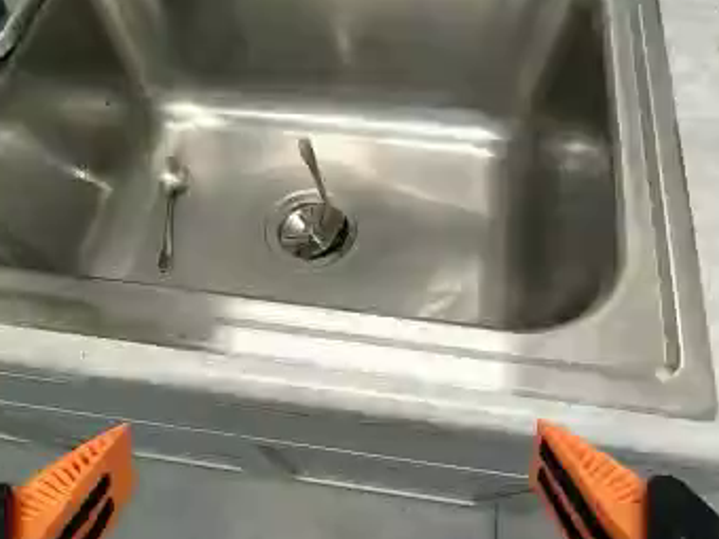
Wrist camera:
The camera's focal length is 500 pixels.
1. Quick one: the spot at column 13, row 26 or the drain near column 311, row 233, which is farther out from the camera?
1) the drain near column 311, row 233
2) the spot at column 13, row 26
1)
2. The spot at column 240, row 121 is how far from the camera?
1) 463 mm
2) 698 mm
2)
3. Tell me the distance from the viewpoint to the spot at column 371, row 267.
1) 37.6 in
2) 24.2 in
2)
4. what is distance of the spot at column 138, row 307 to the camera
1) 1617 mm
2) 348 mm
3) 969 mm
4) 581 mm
2)
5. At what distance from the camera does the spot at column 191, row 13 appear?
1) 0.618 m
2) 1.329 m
1)
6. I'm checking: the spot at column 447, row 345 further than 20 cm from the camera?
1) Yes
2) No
1)
